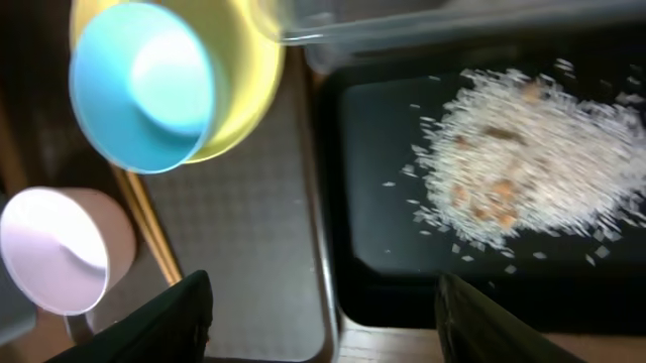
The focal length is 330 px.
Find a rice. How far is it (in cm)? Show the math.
Position in the image: (530, 161)
Endpoints: (528, 78), (528, 229)
Size in pixels = 229 - 78 = 151 px
Actual size ≈ 10.8 cm
Depth = focal length × actual size / size in pixels = 330 × 10.8 / 151 = 23.6 cm
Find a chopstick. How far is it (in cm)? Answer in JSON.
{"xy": [128, 182], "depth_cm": 31.2}
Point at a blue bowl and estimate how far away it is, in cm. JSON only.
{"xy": [142, 75], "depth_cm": 28.0}
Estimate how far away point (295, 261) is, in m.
0.291
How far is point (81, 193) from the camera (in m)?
0.296
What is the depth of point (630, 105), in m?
0.212
